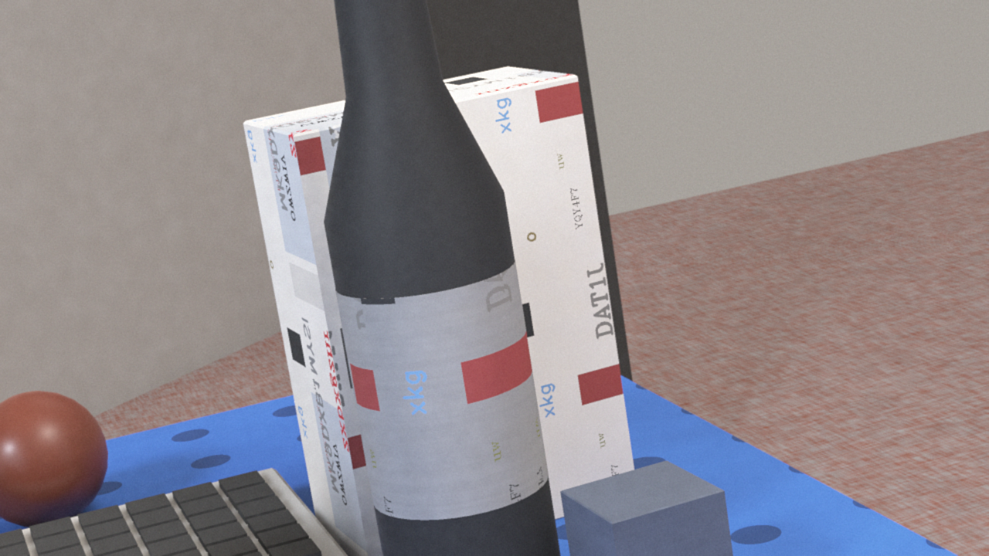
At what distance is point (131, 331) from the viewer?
438.8 centimetres

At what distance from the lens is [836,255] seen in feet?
15.380

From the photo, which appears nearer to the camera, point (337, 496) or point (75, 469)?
point (337, 496)

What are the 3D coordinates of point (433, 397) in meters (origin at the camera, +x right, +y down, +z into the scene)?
(-0.019, 0.038, 0.624)

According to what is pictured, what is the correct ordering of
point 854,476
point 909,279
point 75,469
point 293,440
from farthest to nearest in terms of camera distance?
point 909,279, point 854,476, point 293,440, point 75,469

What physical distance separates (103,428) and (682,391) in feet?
4.153

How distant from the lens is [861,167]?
5.665 metres

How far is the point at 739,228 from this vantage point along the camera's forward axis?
5139 mm

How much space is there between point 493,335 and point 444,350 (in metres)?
0.017

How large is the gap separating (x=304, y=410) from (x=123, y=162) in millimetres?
3717

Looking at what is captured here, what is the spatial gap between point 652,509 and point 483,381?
0.221ft

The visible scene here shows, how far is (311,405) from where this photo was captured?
72.8 centimetres

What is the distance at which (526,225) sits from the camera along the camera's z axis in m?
0.709

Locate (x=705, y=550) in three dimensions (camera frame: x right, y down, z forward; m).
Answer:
(0.067, 0.087, 0.622)

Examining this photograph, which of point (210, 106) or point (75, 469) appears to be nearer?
point (75, 469)

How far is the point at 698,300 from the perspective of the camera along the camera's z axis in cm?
446.7

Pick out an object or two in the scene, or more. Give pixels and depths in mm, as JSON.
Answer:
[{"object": "ball", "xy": [48, 458], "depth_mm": 790}]

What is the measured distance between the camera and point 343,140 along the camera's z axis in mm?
627
